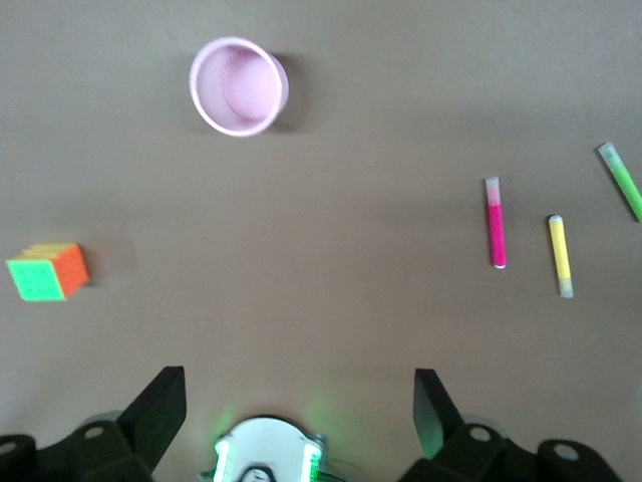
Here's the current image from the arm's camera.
The offset in depth of the point at 215,450 relative to the pink cup @ 239,87 is 26.2 centimeters.
Comparing the coloured cube @ 45,274 and the point at 450,432, the smaller distance from the camera belongs to the point at 450,432.
In camera coordinates, the point at 512,122 has a depth of 47.5 centimeters.
The point at 182,247 lies at roughly 55.4 centimeters from the camera.
The pink cup @ 239,87 and the coloured cube @ 45,274 sit about 35.3 centimeters from each other.
From where the picture was taken, the point at 372,340 is about 61.0 centimeters away.
As for the point at 374,233 and the point at 421,363, the farther away is the point at 421,363.
